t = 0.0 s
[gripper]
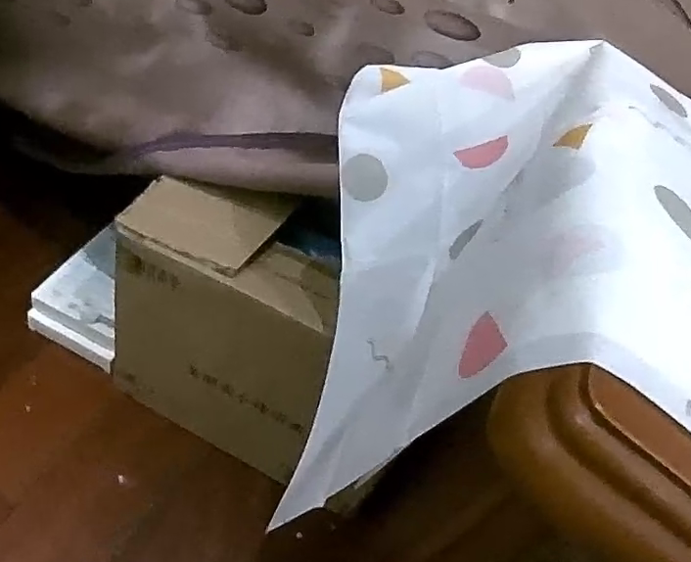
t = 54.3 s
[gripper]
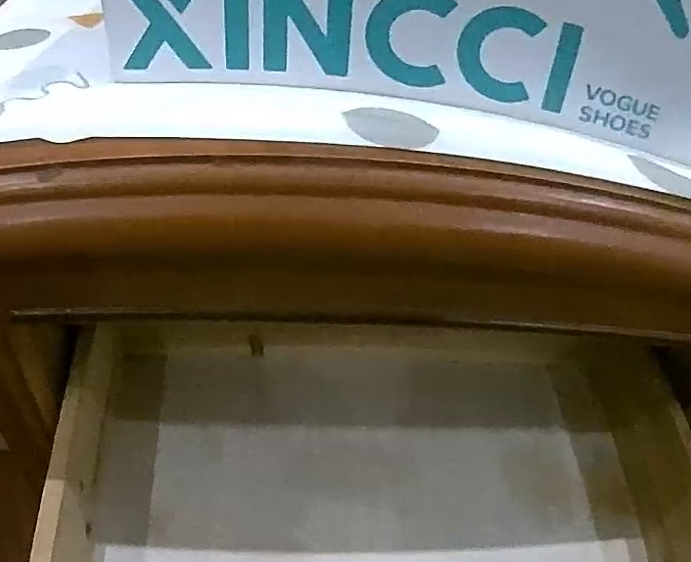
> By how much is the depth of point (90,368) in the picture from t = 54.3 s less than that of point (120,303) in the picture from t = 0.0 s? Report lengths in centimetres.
22.7 cm
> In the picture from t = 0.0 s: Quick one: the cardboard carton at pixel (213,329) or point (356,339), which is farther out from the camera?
The cardboard carton at pixel (213,329)
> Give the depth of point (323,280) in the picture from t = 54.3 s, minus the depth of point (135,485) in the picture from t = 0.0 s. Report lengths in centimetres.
-32.3 cm
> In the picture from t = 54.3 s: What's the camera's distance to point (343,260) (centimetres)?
18.5 cm
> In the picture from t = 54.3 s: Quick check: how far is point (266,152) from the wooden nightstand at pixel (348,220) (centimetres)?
3.1 cm
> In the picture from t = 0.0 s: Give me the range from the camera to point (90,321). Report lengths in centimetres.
62.3 cm
